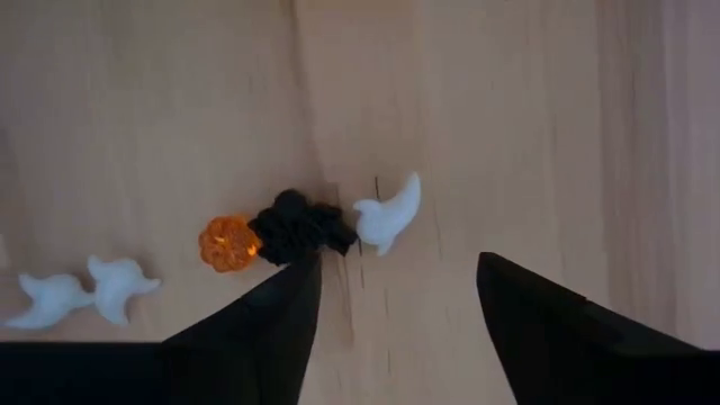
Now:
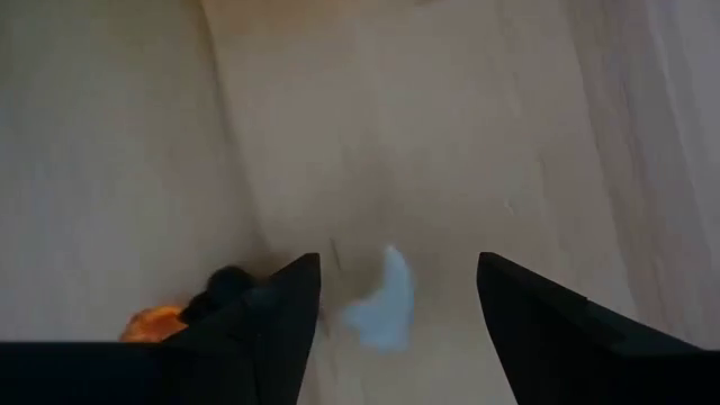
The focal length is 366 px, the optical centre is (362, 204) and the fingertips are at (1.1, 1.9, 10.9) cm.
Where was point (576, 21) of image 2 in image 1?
[603, 20]
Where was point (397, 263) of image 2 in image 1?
[415, 187]
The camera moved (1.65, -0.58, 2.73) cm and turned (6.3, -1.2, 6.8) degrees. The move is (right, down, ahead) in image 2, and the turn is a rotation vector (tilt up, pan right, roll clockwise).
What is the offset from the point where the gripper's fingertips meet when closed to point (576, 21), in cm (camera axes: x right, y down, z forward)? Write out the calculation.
Same point in image 1: (603, 20)
Lens distortion: small
Without the rotation = (603, 20) rotated by (-6.3, 1.2, -6.8) degrees = (581, 40)
Disparity in y = 40 - 21 = 19 px
Pixels from centre = 40 - 204 = -164 px
Depth = (focal length · move down - pixels from centre · move ahead) / disparity = (366 · (-0.58) - (-164) · 2.73) / 19 = (-212.28 - (-447.72)) / 19 = 235.44 / 19 = 12.4 cm
Right of the camera ≈ 7.4 cm
Down from the camera ≈ -6.3 cm
From the fingertips = (right, down, depth) - fingertips = (7.4, -6.3, 12.4) - (1.1, 1.9, 10.9) = (6.3, -8.2, 1.5) cm
Would closing now pinch that exact spot? no
